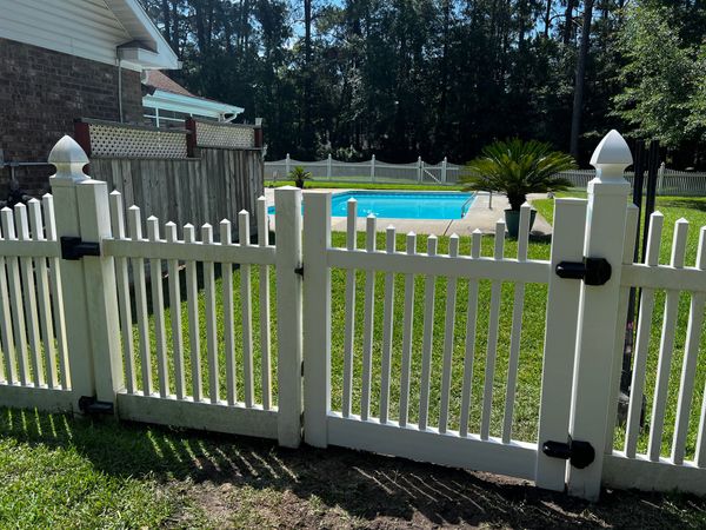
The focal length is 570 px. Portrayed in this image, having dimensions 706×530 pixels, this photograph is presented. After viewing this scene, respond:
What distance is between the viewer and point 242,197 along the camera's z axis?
969 cm

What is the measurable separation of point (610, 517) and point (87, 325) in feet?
9.37

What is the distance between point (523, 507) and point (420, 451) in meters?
0.56

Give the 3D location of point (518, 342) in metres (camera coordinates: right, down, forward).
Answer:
(0.77, 0.36, 2.66)

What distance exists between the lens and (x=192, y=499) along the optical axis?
262 centimetres

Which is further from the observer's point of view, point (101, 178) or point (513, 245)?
point (513, 245)

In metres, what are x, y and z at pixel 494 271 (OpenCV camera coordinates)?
(0.65, 0.03, 2.59)

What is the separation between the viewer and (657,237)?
2.36 m

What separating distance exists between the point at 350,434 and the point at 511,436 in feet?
2.80

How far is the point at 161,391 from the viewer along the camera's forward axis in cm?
328

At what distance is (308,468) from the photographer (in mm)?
2879

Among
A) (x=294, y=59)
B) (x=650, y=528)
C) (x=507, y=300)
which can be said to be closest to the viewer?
(x=650, y=528)

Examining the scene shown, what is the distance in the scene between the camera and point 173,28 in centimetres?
4191

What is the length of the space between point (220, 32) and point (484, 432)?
44340 millimetres

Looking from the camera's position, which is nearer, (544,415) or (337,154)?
(544,415)

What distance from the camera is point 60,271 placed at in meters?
3.23

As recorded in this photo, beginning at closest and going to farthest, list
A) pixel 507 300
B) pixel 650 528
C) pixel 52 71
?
pixel 650 528
pixel 507 300
pixel 52 71

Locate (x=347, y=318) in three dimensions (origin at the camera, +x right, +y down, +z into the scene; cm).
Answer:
(-3, 27, 287)

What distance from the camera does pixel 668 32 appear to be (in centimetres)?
1952

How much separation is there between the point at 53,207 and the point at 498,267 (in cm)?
247

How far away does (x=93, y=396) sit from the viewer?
334cm

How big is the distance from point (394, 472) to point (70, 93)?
7963mm
